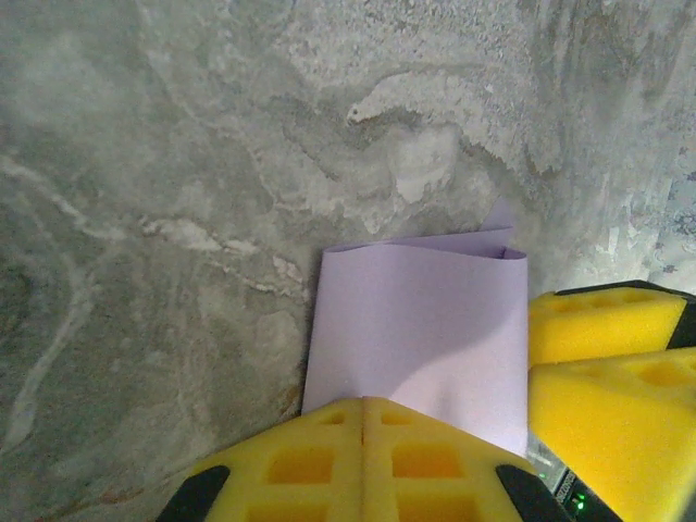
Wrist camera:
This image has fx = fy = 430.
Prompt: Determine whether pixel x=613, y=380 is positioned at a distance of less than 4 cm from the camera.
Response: no

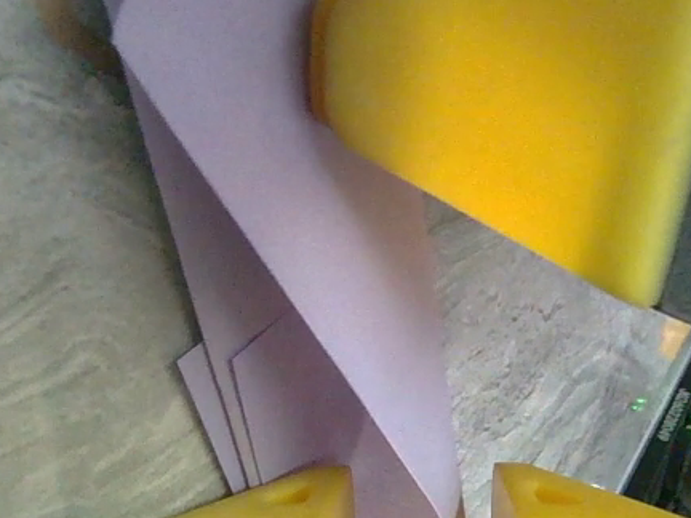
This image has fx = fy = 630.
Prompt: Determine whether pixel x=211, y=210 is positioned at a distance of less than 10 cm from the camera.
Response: yes

